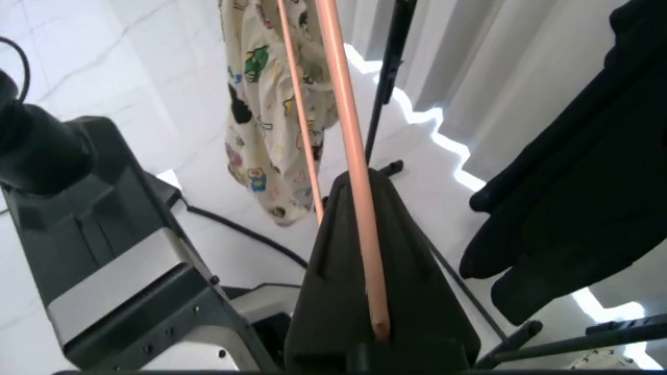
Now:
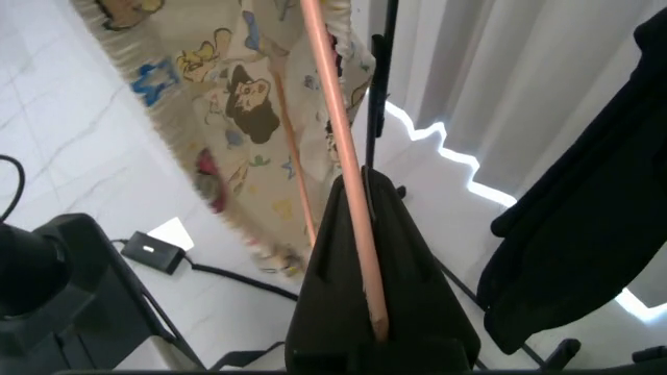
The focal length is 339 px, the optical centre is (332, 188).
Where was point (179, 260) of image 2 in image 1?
[176, 200]
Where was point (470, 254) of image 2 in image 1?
[457, 235]
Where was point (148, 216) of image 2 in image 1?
[147, 157]
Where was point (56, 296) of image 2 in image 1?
[79, 183]
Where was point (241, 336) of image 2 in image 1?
[230, 275]
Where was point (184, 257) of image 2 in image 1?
[181, 198]
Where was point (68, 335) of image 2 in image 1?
[87, 219]
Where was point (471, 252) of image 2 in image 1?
[456, 231]
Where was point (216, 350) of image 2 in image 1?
hidden
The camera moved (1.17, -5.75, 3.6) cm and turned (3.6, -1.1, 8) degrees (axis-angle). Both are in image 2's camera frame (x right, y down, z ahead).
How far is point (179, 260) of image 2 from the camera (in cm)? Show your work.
Match in image 1: (176, 200)
Lens distortion: small
Corrected for the turn = (176, 200) rotated by (-3.6, 1.1, -8) degrees = (188, 242)
Disparity in y = 242 - 260 = -18 px
Pixels from centre = 242 - 188 = 54 px
Depth = (focal length * move down - pixels from centre * move ahead) / disparity = (339 * (-5.75) - 54 * 3.6) / (-18) = (-1949.25 - 194.4) / (-18) = -2143.65 / (-18) = 119.1 cm
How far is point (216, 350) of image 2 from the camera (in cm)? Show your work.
Match in image 1: hidden, so can't triangulate
Estimated depth: about 103.6 cm
